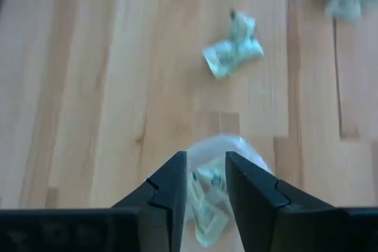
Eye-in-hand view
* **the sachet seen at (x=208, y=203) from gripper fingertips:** 9.2 cm
